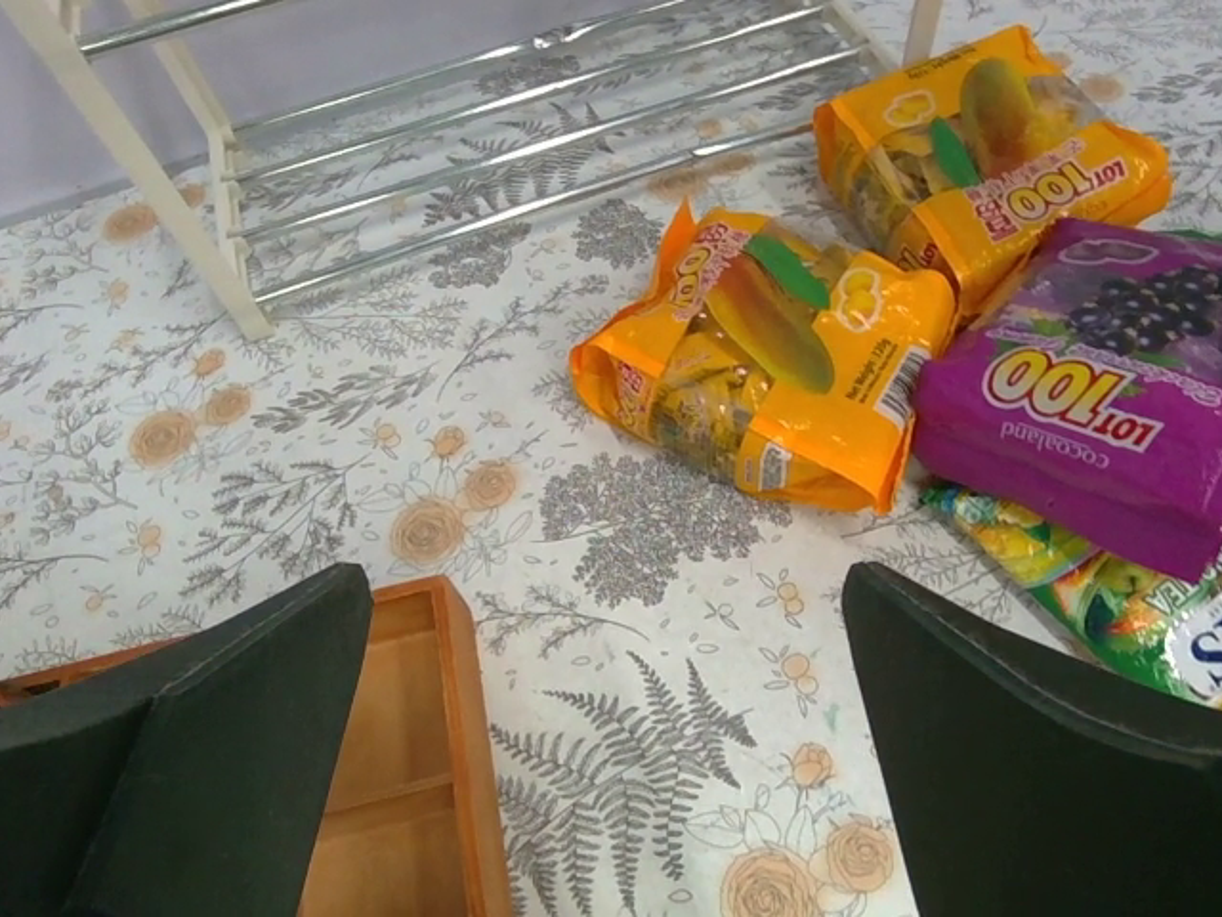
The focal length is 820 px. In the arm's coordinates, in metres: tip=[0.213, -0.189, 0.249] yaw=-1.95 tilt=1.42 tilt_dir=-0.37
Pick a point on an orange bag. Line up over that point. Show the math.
Orange bag: at (751, 367)
Where the gripper would land: (659, 797)
Error right in the picture ≈ 0.050 m
Error up in the picture ≈ 0.178 m
Picture right, in the arm's axes = (cos(yaw), sin(yaw)) = (cos(-1.95), sin(-1.95)) = (-0.370, -0.929)
Picture up, in the arm's axes = (-sin(yaw), cos(yaw)) = (0.929, -0.370)
Move = error right × picture right + error up × picture up = 0.050 × (-0.370, -0.929) + 0.178 × (0.929, -0.370) = (0.147, -0.112) m
Target = tip + move = (0.213, -0.189) + (0.147, -0.112) = (0.360, -0.301) m
Distance to move = √(0.147² + (-0.112)²) = 0.185 m
Already lined up (within 0.02 m)? 0.185 ≥ 0.02, so no
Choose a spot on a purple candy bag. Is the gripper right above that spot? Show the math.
Purple candy bag: at (1127, 400)
Where the gripper would land: (659, 797)
Error right in the picture ≈ 0.190 m
Error up in the picture ≈ 0.126 m
Picture right, in the arm's axes = (cos(yaw), sin(yaw)) = (cos(-1.95), sin(-1.95)) = (-0.370, -0.929)
Picture up, in the arm's axes = (-sin(yaw), cos(yaw)) = (0.929, -0.370)
Move = error right × picture right + error up × picture up = 0.190 × (-0.370, -0.929) + 0.126 × (0.929, -0.370) = (0.047, -0.223) m
Target = tip + move = (0.213, -0.189) + (0.047, -0.223) = (0.260, -0.412) m
Distance to move = √(0.047² + (-0.223)²) = 0.228 m
Lined up (within 0.02 m)? 0.228 ≥ 0.02, so no
